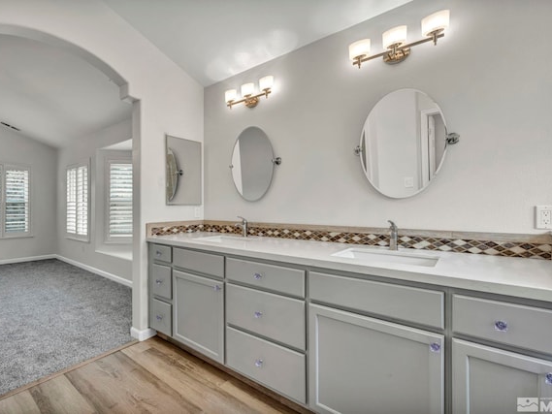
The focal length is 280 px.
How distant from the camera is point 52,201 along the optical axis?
237 inches

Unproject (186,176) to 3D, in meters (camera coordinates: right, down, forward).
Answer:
(-0.91, -0.31, 2.82)

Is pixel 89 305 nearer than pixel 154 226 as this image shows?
No

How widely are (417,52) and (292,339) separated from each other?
192cm

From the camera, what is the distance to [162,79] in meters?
2.62

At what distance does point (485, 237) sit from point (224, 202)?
6.98 ft

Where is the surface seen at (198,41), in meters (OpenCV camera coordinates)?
(-0.69, -1.46, 2.44)

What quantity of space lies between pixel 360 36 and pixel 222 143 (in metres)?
1.54

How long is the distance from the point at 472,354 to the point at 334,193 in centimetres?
128

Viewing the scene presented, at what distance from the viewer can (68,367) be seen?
2.03 metres

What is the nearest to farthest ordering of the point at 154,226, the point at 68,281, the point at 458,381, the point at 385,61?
the point at 458,381
the point at 385,61
the point at 154,226
the point at 68,281

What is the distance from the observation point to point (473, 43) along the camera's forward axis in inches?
64.5

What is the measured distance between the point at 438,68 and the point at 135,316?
120 inches

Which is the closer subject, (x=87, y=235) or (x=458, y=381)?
(x=458, y=381)

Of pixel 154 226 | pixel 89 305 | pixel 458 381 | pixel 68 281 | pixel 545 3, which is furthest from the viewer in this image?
pixel 68 281

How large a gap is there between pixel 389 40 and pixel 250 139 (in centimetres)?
134

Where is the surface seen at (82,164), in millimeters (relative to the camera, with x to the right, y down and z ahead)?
(-3534, -780, 5002)

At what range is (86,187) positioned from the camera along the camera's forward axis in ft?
16.1

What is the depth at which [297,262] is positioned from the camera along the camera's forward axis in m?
1.57

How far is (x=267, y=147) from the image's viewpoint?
253 centimetres

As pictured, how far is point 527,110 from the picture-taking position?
152 cm

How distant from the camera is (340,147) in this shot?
6.98 feet

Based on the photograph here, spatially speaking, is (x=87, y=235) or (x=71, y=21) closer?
(x=71, y=21)
